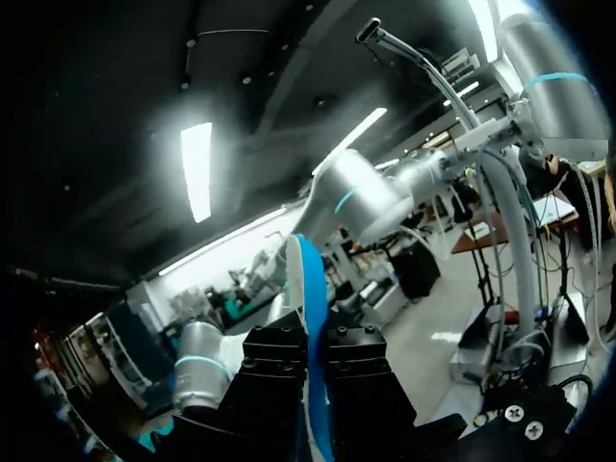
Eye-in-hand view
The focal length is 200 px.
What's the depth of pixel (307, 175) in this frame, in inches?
222.4in
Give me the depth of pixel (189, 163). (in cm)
172.1cm
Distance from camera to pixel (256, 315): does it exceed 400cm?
no
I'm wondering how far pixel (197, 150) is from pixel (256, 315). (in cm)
186.8cm
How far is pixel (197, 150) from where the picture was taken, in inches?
64.7in
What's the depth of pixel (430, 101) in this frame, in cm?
388.9cm
